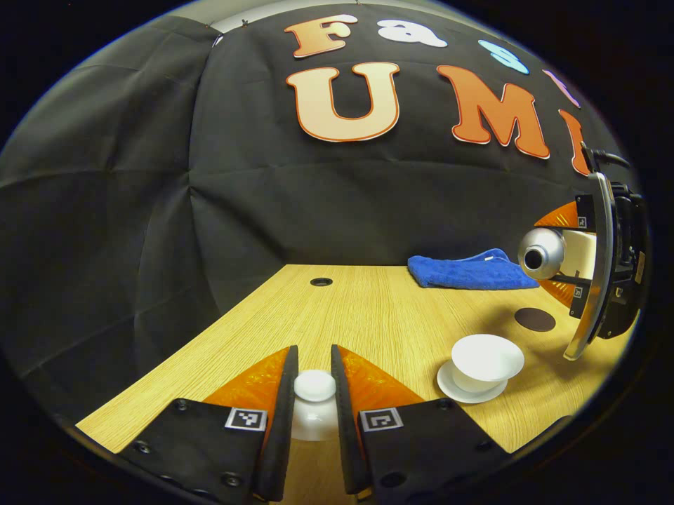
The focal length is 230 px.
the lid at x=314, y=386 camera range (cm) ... 9.8
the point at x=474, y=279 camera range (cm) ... 45.9
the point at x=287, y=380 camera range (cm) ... 9.7
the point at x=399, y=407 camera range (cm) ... 6.6
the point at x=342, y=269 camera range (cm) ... 64.2
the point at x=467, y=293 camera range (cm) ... 44.6
